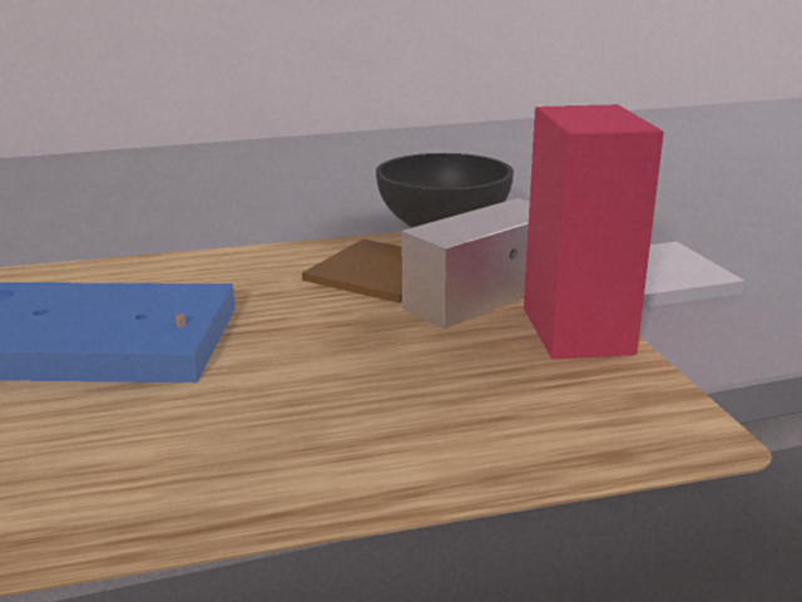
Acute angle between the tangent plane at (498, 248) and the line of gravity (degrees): 0 degrees
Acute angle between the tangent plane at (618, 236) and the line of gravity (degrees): 0 degrees
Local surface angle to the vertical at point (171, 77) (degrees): 0 degrees
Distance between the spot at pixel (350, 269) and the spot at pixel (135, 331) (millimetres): 173 mm
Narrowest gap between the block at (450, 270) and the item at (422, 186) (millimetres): 51 mm
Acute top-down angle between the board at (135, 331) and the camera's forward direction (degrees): 88 degrees
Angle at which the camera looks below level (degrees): 24 degrees
